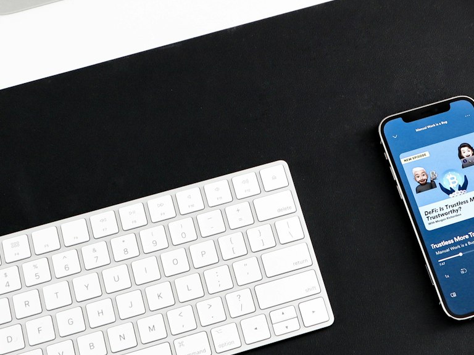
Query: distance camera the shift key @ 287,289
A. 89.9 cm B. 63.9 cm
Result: B.
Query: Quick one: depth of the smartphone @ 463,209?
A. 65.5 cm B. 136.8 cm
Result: A.
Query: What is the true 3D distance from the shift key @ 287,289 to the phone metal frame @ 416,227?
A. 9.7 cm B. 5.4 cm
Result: A.
